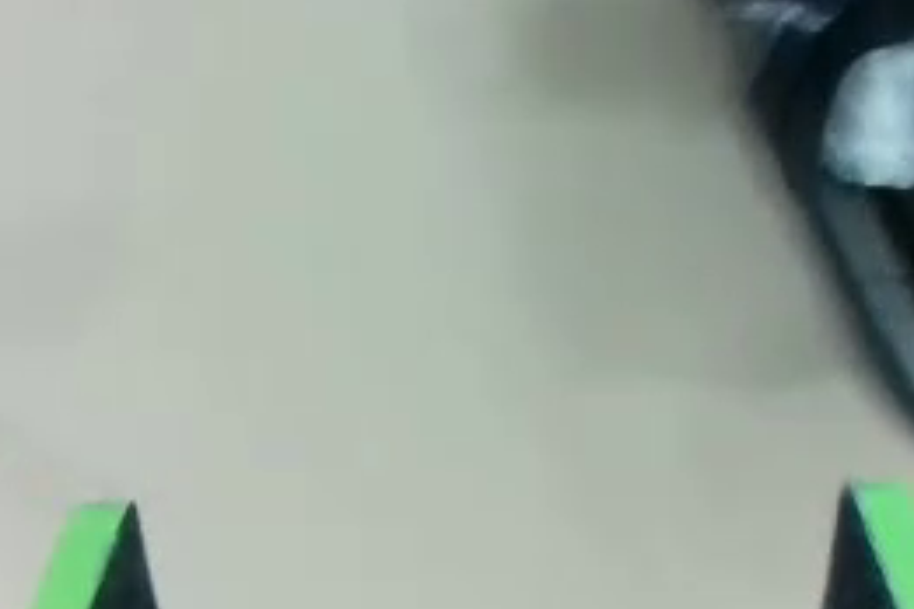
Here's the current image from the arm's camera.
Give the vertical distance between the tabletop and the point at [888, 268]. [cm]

Roughly 7.6 centimetres

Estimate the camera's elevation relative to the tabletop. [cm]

Roughly 30.4 centimetres

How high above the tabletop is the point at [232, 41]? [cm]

Roughly 0.0 centimetres

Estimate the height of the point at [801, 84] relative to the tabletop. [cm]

Roughly 8.0 centimetres

